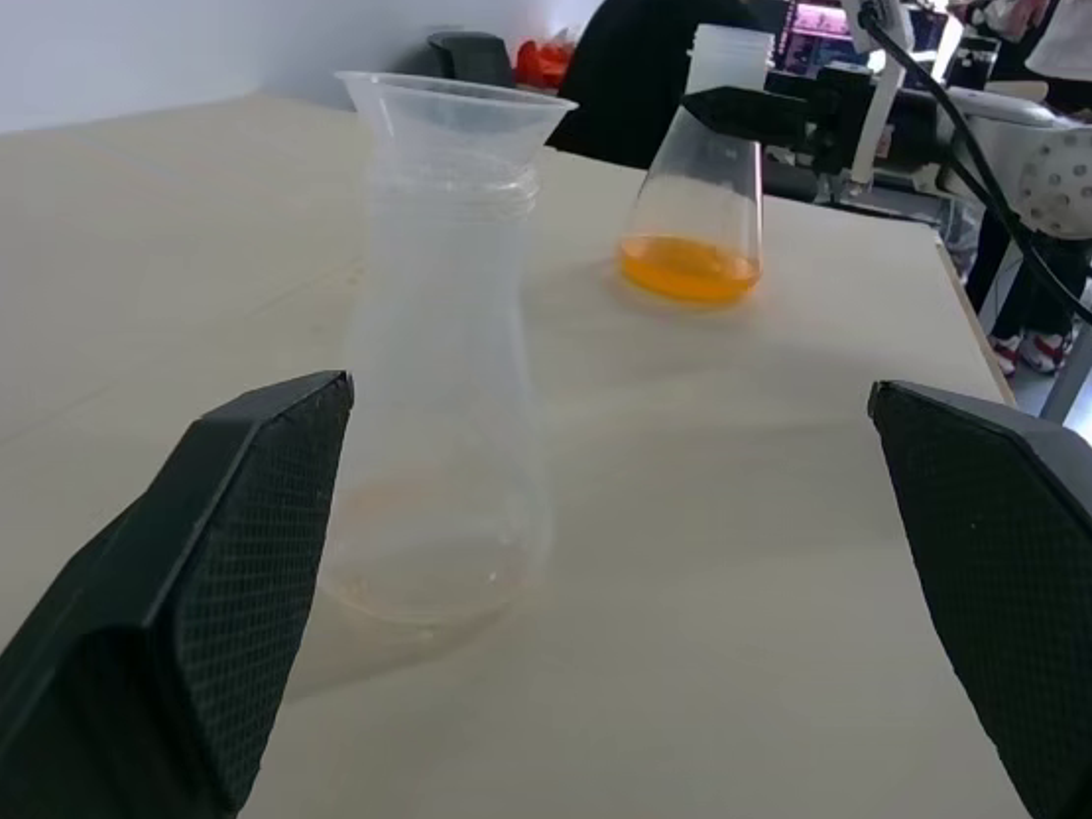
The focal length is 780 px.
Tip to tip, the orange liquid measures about 82 mm.
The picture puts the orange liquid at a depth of 449 mm.
